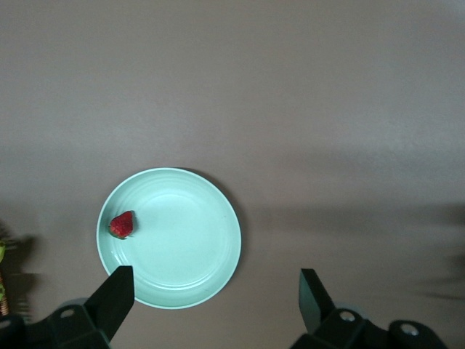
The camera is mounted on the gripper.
Question: Width of the strawberry near <122, 225> please. In inches, please. Return JSON.
Answer: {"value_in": 1.6}

Question: How much distance separates the camera from the plate near <196, 276> (inches)? Return JSON.
Answer: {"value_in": 15.9}

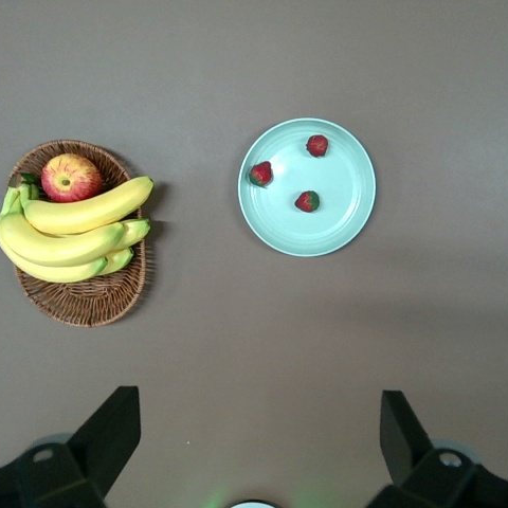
Question: Width of the plate near <342, 217> please. In inches, please. Return JSON.
Answer: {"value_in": 7.9}

Question: How much distance separates the camera from the plate near <342, 217> (inches)? Return JSON.
Answer: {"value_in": 24.4}

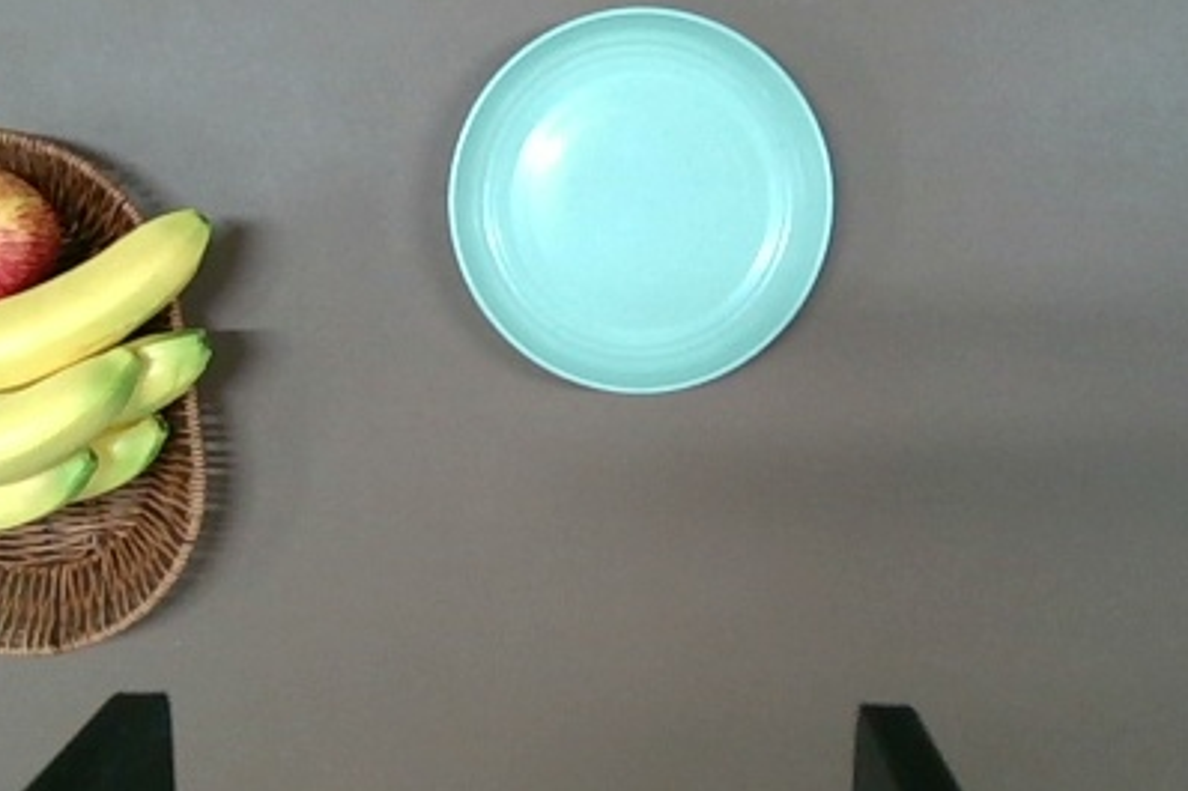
Question: How much distance separates the camera from the basket near <28, 574> (inches)? Return JSON.
Answer: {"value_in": 25.1}

